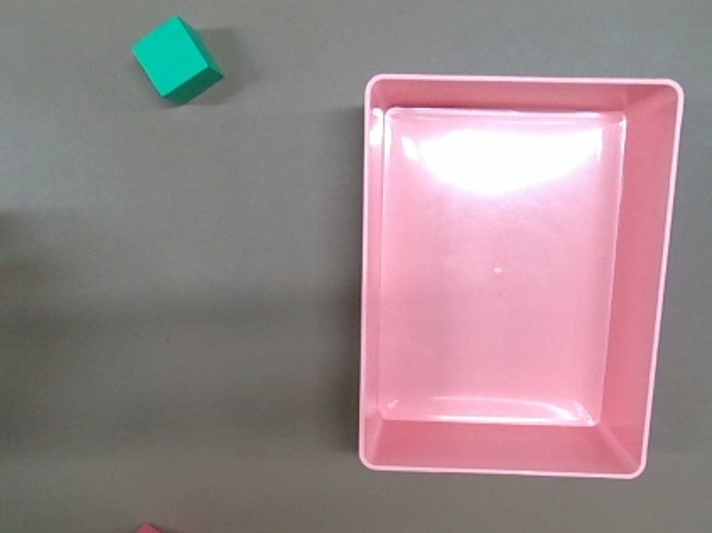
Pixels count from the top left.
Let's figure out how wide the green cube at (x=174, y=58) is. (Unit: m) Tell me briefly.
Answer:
roughly 0.053 metres
